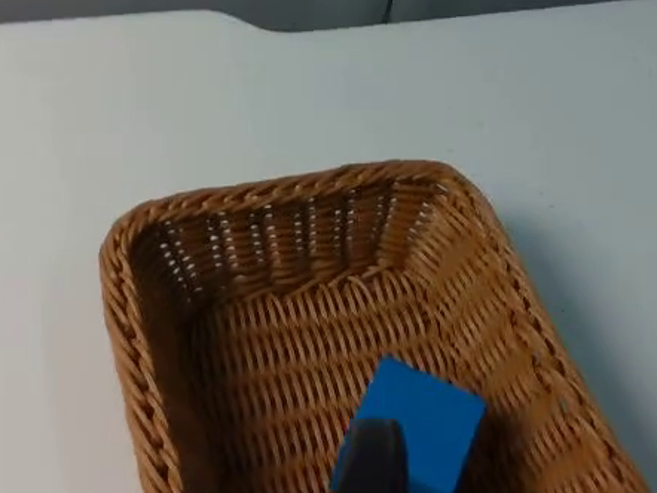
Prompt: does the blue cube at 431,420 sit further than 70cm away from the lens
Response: Nope

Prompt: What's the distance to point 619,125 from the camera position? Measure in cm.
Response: 62.6

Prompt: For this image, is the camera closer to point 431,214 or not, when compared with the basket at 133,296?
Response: Nope

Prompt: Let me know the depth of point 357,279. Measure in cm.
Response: 50.7

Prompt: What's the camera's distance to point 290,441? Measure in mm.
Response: 450

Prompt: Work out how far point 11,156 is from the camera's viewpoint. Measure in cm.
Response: 53.8

